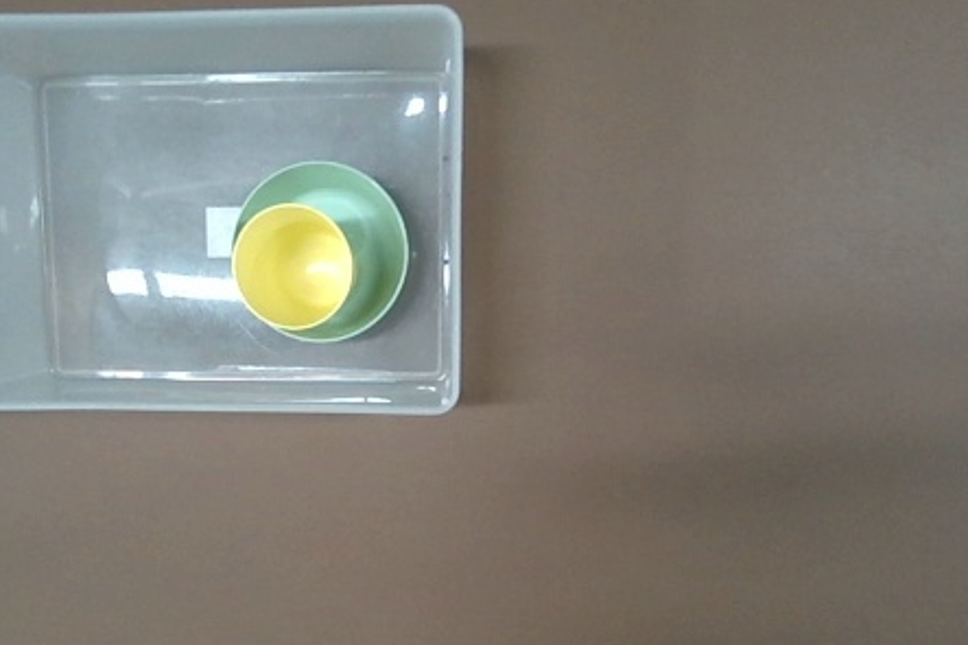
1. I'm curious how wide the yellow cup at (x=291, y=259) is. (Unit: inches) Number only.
3
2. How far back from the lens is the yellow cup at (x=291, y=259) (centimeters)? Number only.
54
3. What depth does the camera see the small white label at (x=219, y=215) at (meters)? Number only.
0.61
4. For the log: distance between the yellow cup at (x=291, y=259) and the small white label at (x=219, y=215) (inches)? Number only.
4
